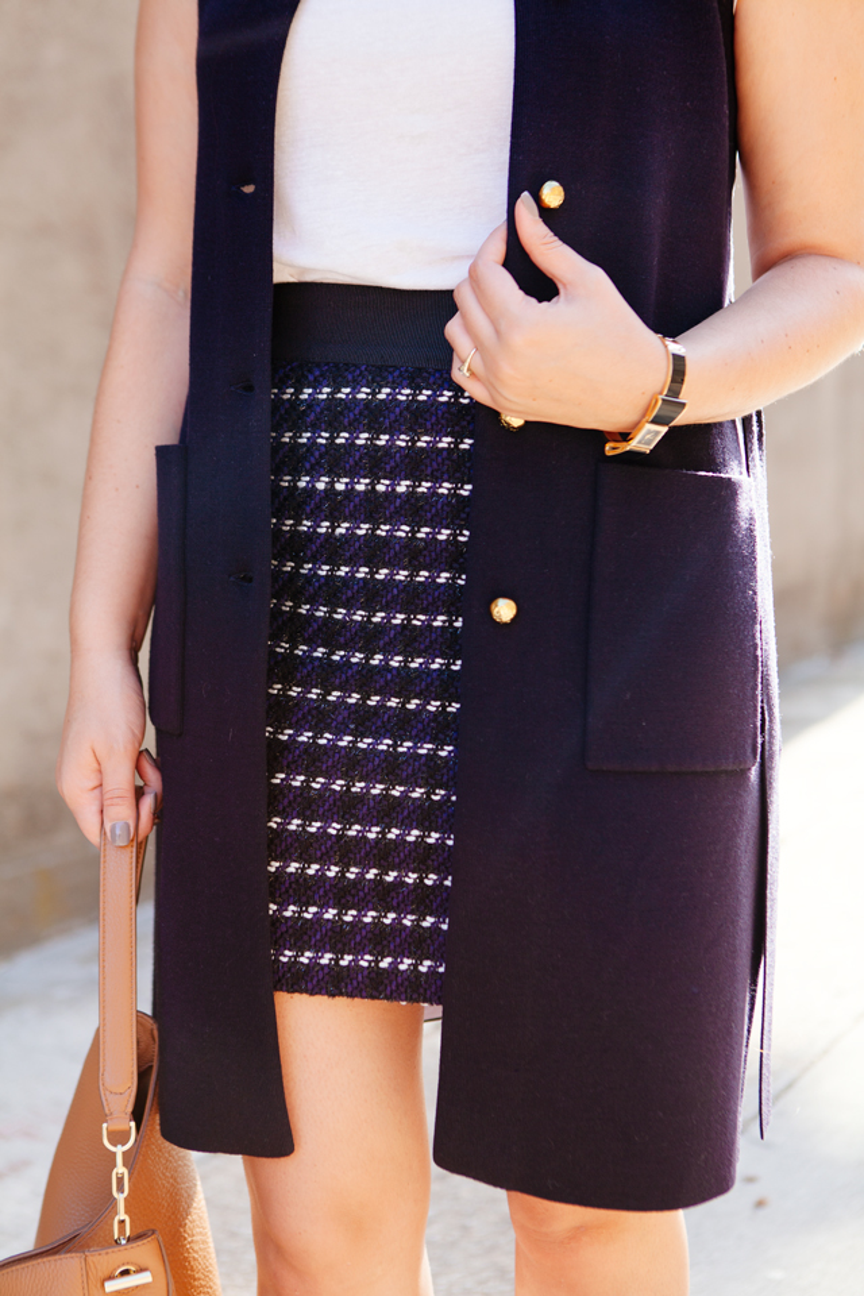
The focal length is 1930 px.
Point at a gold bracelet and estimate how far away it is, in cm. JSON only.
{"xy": [658, 407], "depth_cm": 106.4}
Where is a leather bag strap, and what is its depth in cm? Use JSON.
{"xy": [118, 983], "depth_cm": 120.3}
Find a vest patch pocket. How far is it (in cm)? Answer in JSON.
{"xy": [674, 623], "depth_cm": 109.5}
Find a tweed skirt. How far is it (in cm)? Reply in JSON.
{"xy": [365, 674], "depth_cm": 115.0}
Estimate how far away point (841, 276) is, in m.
1.138
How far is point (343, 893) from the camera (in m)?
1.169
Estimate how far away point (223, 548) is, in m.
1.150
